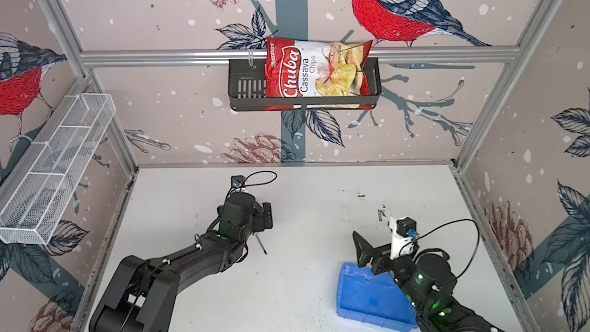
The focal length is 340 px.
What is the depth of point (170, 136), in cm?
118.7
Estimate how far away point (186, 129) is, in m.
1.165
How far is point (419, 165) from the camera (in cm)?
125.5
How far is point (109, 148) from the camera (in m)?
1.153
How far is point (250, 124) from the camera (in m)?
1.157
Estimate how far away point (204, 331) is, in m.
0.870
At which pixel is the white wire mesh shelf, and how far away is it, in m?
(30, 214), 0.709 m
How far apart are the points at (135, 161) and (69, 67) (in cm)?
39.2
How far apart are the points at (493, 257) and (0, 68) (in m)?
1.330
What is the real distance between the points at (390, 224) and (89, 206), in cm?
85.8
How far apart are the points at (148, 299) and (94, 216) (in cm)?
75.2
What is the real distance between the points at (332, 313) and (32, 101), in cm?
88.4
